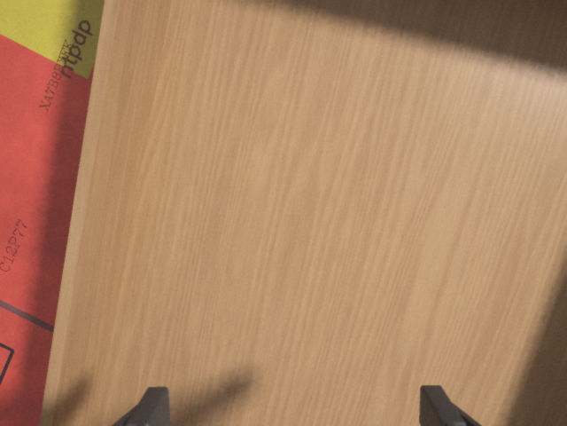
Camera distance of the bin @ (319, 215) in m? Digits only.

0.198

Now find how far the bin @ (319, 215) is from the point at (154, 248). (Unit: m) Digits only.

0.081

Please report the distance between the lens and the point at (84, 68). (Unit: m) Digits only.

0.196

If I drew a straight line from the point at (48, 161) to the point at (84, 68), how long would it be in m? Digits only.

0.048

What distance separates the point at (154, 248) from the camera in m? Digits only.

0.205

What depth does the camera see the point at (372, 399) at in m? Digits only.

0.213

